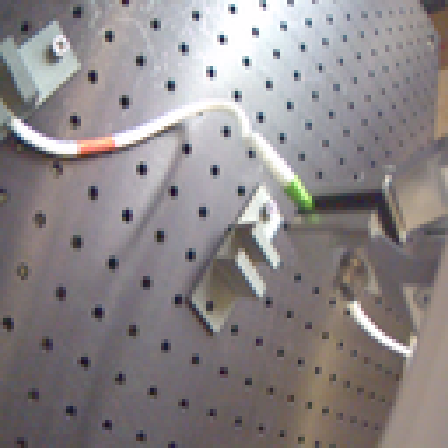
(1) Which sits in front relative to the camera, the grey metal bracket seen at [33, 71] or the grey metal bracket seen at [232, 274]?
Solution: The grey metal bracket seen at [33, 71].
